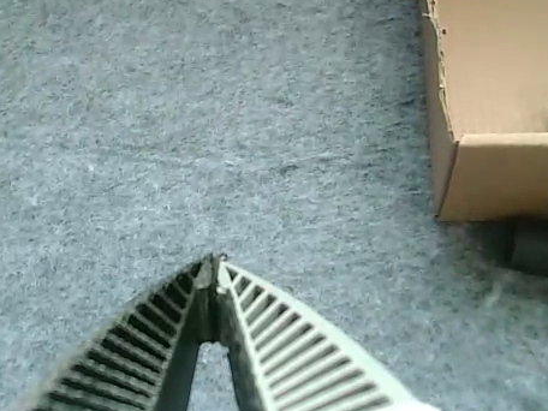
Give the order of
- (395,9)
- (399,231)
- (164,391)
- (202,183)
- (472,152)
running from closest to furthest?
1. (164,391)
2. (472,152)
3. (399,231)
4. (202,183)
5. (395,9)

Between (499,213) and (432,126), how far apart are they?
39 millimetres

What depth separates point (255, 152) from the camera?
22.9 cm

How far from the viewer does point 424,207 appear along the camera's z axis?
20.5cm

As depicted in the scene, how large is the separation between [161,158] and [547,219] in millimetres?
152

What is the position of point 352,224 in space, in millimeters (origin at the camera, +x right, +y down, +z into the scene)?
(30, 7, 206)

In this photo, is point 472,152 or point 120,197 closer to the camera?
point 472,152

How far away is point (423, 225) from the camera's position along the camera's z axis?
20.1 cm

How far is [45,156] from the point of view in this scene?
24.8 centimetres

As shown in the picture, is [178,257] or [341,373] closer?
[341,373]

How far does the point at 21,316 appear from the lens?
8.29 inches

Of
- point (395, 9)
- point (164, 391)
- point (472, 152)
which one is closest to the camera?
point (164, 391)

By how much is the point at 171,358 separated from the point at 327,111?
0.515 feet

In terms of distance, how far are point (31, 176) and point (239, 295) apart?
166mm

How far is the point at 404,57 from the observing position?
0.791 feet

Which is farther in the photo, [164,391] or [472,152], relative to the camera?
[472,152]

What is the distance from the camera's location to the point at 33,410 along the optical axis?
8.1 centimetres

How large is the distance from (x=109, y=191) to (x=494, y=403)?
16.4 centimetres

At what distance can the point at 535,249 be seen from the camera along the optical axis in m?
0.177

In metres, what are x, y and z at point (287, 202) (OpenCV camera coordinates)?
(0.005, -0.001, 0.215)

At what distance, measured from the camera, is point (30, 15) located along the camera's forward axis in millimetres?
301

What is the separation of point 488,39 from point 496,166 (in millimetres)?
97

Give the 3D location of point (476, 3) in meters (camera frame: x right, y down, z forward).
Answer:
(0.090, -0.090, 0.244)
